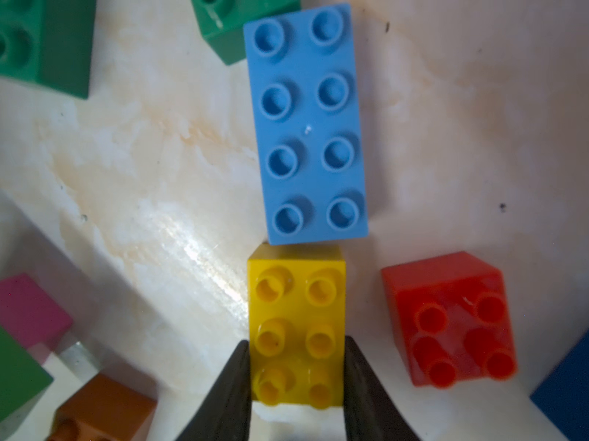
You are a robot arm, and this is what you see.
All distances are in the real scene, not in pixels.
the point at (490,308) ↔ the point at (187,210) distance ... 4 in
the point at (39,160) ↔ the point at (155,388) distance ... 4 in
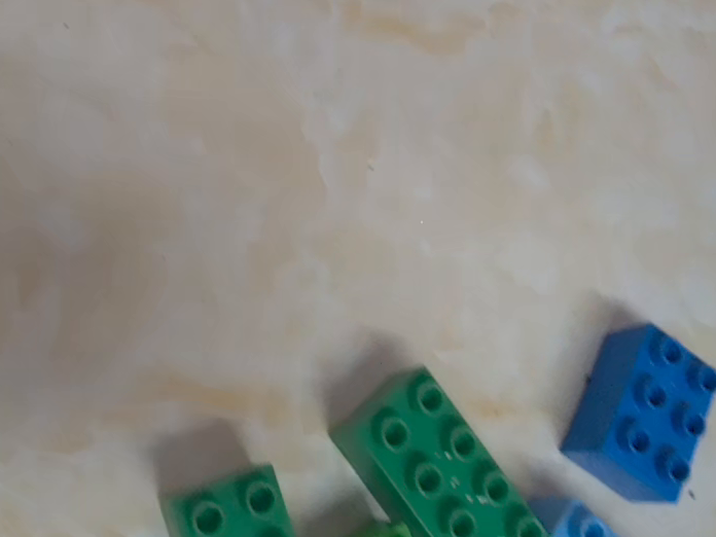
the point at (306,319) ↔ the point at (653,214) distance ... 6 in
the point at (4,134) ↔ the point at (383,492) distance ... 6 in
